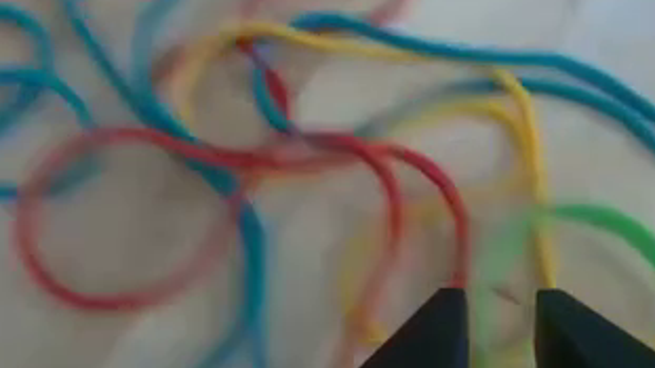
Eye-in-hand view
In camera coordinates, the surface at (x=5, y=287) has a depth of 0.132 m.
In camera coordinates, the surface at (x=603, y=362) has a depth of 0.074 m.
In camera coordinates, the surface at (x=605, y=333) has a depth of 0.083 m.
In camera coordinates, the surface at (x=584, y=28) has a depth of 0.171 m.
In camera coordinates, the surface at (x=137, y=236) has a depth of 0.138 m.
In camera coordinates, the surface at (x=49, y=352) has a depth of 0.128 m.
